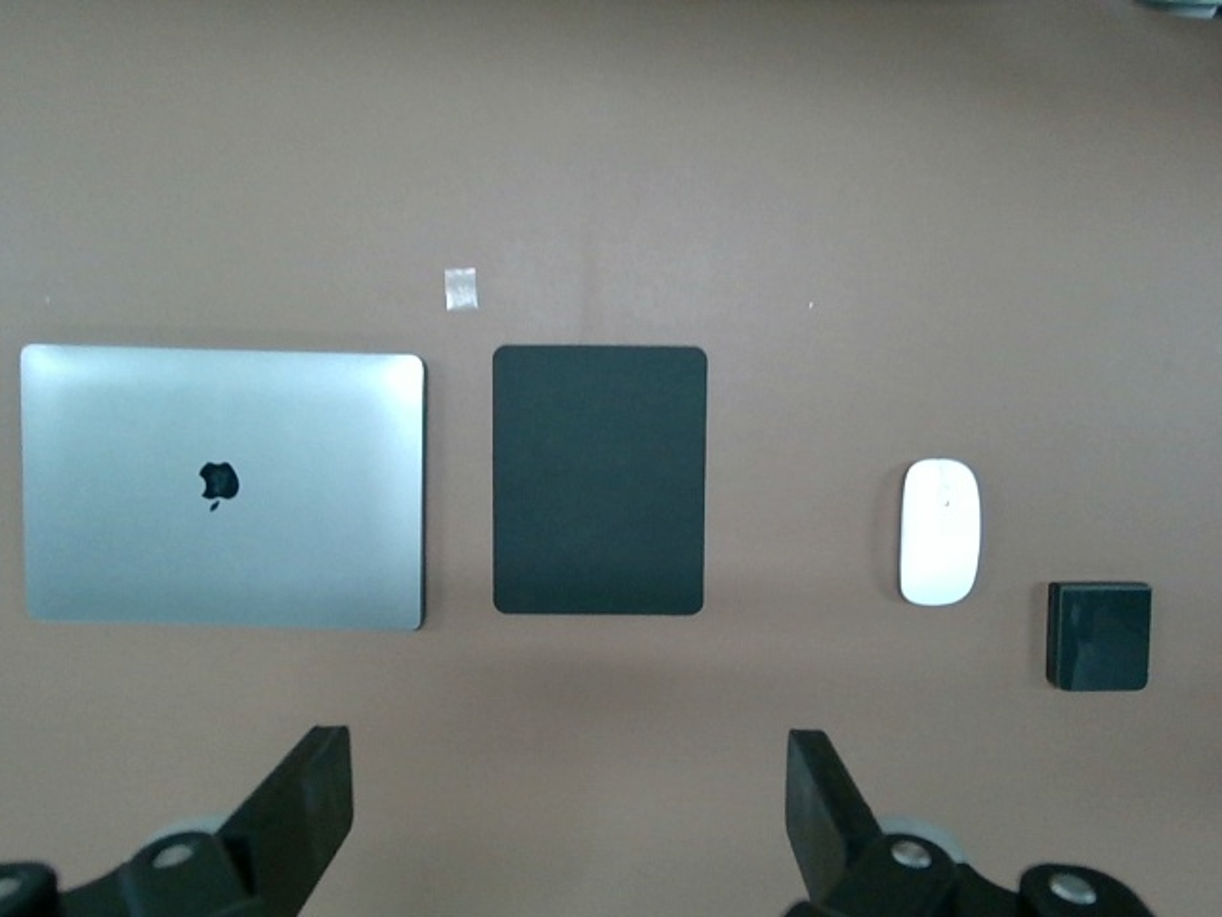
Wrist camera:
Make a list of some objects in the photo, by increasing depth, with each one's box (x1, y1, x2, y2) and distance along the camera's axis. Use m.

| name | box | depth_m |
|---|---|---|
| white computer mouse | [899, 458, 981, 606] | 0.556 |
| silver tape piece | [445, 267, 479, 311] | 0.558 |
| silver laptop | [21, 344, 426, 630] | 0.558 |
| black mouse pad | [493, 346, 706, 615] | 0.568 |
| black square box | [1046, 583, 1151, 692] | 0.574 |

